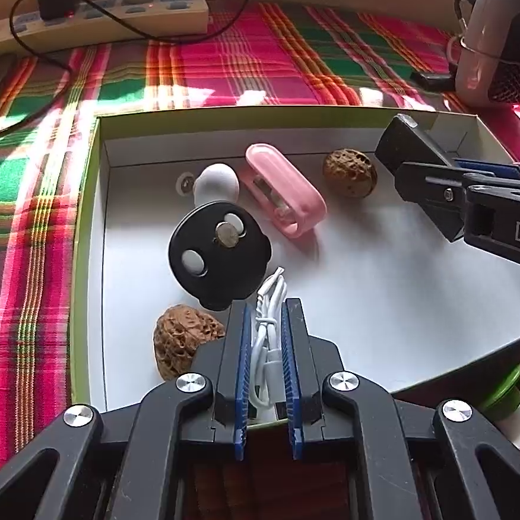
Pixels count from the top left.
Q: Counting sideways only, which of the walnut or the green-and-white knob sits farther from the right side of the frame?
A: the walnut
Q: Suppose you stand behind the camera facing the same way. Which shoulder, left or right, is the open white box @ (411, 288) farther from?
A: left
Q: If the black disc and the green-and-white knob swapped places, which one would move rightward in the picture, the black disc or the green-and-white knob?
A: the black disc
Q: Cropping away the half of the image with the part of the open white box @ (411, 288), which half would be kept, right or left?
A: left
